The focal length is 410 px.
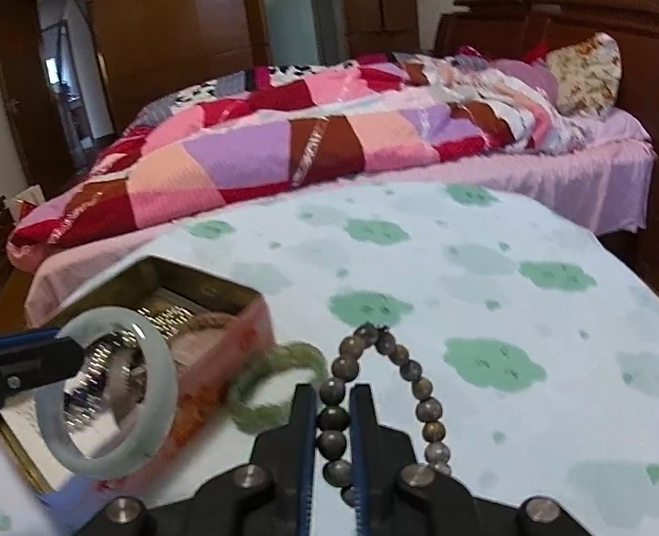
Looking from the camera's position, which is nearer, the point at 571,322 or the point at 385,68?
the point at 571,322

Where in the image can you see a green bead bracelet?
(272, 392)

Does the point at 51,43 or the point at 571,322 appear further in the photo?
the point at 51,43

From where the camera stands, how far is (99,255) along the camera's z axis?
82.1 cm

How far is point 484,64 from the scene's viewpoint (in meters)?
1.770

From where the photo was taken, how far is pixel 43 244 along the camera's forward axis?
0.842m

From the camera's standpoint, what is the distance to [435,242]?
0.388 m

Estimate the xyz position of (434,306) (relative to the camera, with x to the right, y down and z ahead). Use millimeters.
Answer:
(82, 29, 314)

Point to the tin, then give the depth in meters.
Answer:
(212, 291), 0.320 meters

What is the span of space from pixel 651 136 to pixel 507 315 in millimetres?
1423

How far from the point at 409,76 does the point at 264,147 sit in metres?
0.758

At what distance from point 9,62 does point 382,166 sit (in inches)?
135.75

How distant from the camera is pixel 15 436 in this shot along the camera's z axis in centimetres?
20.8

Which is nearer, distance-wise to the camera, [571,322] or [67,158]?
[571,322]

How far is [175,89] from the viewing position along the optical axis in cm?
292.5

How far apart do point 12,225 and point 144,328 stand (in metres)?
2.551

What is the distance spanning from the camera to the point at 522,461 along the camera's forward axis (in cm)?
19.0

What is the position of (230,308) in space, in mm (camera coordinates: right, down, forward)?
(-79, 31, 318)

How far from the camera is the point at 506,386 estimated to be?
0.237 metres
